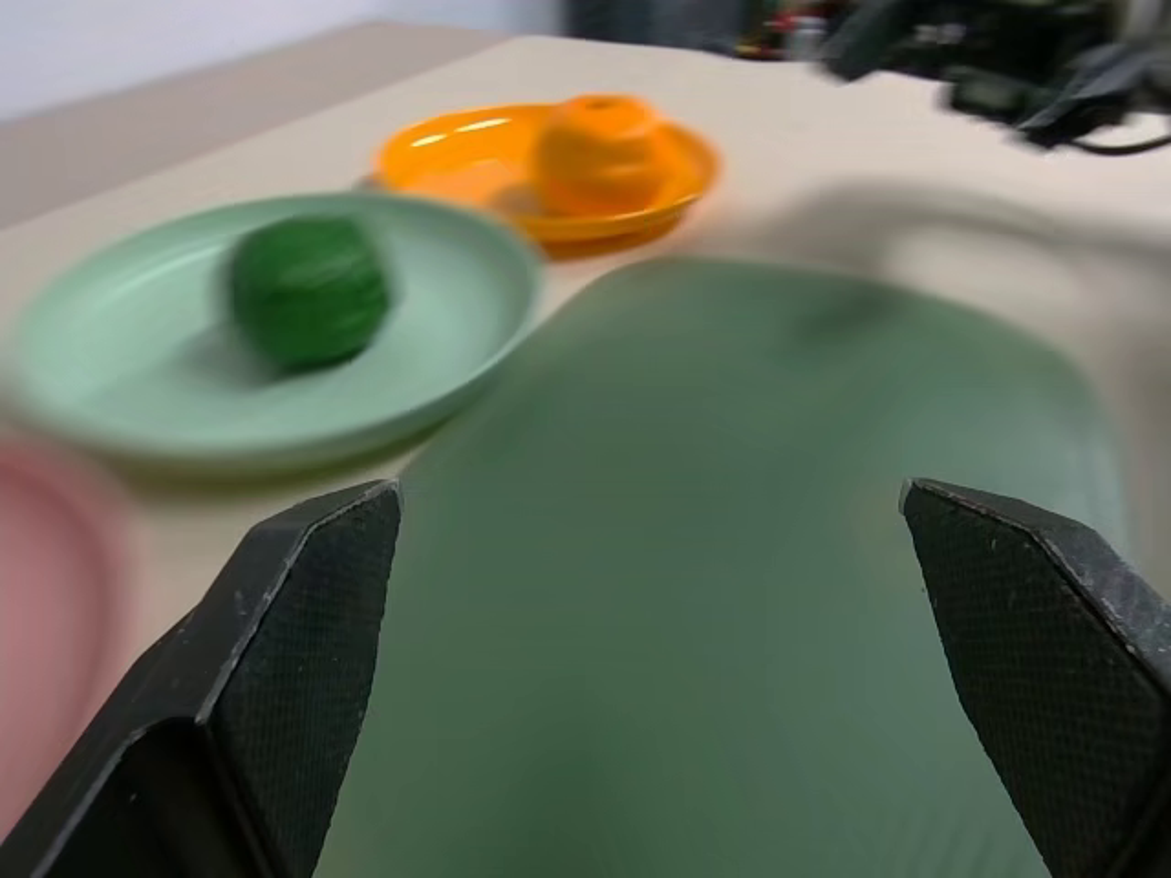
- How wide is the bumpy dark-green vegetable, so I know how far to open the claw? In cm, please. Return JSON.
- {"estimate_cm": 5.3}
